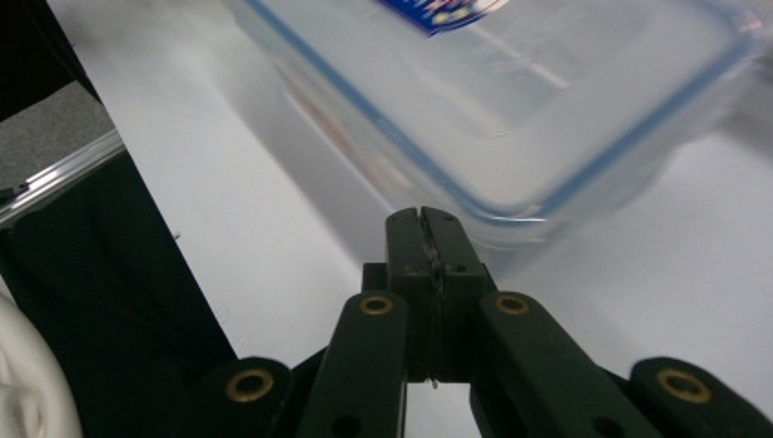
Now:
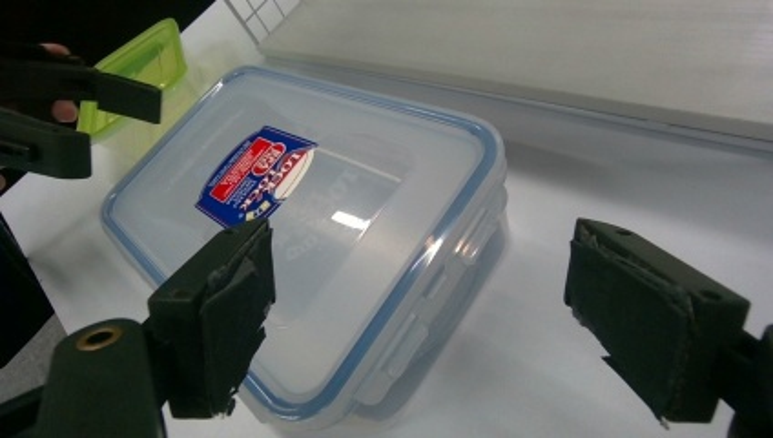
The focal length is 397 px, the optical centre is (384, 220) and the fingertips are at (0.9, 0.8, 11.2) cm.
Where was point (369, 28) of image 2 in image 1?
out of view
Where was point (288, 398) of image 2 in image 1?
[489, 205]
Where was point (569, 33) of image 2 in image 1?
out of view
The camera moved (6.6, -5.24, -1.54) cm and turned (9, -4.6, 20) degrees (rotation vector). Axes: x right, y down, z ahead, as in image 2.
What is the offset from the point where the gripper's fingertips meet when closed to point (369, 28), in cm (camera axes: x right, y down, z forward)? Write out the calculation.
Same point in image 1: out of view, so can't triangulate
Estimated depth ≈ 31.7 cm
Right of the camera = (x - centre x) · depth / focal length = (369 - 384) · 31.7 / 397 = -1.2 cm
Down from the camera = (y - centre y) · depth / focal length = (28 - 220) · 31.7 / 397 = -15.3 cm
Offset = (right, down, depth) - fingertips = (-1.2, -15.3, 31.7) - (0.9, 0.8, 11.2) = (-2.1, -16.1, 20.5) cm
Between the fingers? no
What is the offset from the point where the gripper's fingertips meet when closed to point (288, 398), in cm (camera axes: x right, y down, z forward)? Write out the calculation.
Same point in image 1: (489, 205)
Lens distortion: small
With the camera's turn undone = (489, 205) rotated by (-9, 4.6, -20) degrees = (522, 225)
Parallax in x = 522 - 288 = 234 px
Pixels from centre = 522 - 384 = 138 px
Depth = (focal length · move right - pixels from centre · move ahead) / parallax = (397 · 6.6 - 138 · (-1.54)) / 234 = (2620.2 - (-212.52)) / 234 = 2832.72 / 234 = 12.1 cm
Right of the camera = (x - centre x) · depth / focal length = (288 - 384) · 12.1 / 397 = -2.9 cm
Down from the camera = (y - centre y) · depth / focal length = (398 - 220) · 12.1 / 397 = 5.4 cm
Offset = (right, down, depth) - fingertips = (-2.9, 5.4, 12.1) - (0.9, 0.8, 11.2) = (-3.8, 4.6, 0.9) cm
Between the fingers? no
